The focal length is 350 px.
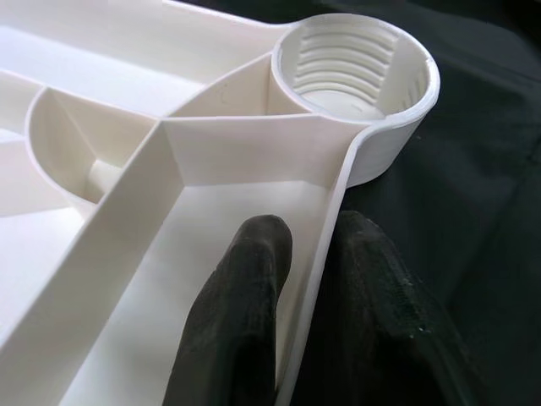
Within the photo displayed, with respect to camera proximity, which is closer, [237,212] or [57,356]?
[57,356]

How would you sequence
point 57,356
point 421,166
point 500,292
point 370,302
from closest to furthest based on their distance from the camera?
point 370,302 < point 57,356 < point 500,292 < point 421,166

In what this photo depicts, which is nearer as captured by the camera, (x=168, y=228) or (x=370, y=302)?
(x=370, y=302)

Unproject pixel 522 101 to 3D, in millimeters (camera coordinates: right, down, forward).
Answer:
(123, -51, 169)

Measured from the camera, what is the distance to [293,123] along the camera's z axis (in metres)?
0.105

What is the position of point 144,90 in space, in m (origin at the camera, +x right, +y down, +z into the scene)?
(-0.062, -0.055, 0.164)

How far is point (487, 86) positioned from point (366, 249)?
153 mm

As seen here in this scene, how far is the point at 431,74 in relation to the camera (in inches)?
4.58

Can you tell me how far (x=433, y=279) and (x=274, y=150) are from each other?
0.070m

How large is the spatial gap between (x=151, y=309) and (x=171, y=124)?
61 millimetres

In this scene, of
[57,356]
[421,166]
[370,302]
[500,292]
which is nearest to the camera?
[370,302]

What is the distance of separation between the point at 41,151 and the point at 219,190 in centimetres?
6.0

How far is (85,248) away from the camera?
0.091 meters

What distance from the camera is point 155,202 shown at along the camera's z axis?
0.121 meters

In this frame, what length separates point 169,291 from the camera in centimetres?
11.8

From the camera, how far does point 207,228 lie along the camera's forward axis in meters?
0.130

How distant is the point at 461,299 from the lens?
0.372 feet

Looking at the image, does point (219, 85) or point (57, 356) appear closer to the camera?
point (57, 356)

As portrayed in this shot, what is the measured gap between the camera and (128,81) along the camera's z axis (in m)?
0.166

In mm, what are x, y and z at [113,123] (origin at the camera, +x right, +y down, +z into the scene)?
(-55, -27, 116)

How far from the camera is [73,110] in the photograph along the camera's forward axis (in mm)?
118

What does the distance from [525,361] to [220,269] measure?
0.100 metres

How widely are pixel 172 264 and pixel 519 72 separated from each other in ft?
0.653
